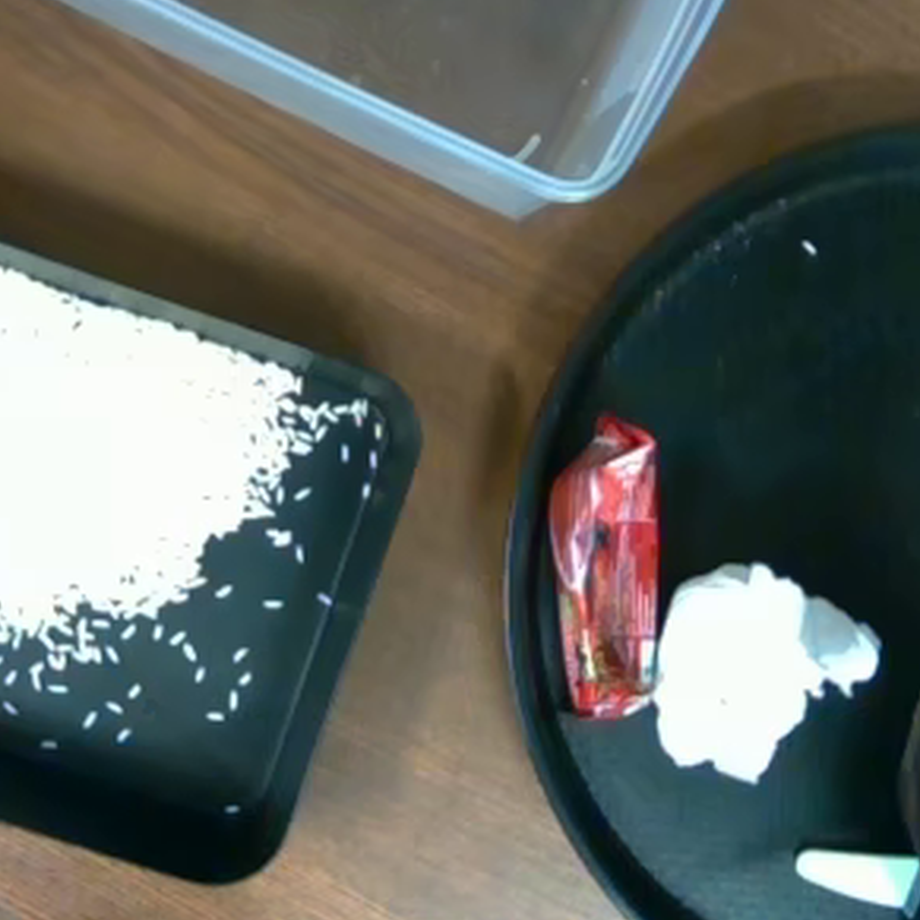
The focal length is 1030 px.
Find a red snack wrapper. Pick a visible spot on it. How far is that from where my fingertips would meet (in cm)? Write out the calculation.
Where the fingertips would meet: pixel (407, 744), depth ~ 9.5 cm
Red snack wrapper: pixel (599, 507), depth ~ 38.3 cm
Ahead = object depth - fingertip depth = 38.3 - 9.5 = 28.8 cm
Right of the fingertips ~ 6.8 cm
Down from the fingertips ~ 1.3 cm
Total distance = sqrt(ahead**2 + right**2 + down**2) = sqrt(28.8**2 + 6.8**2 + 1.3**2) = 29.6 cm
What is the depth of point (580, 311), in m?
0.405
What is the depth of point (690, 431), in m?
0.403
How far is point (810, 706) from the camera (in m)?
0.405
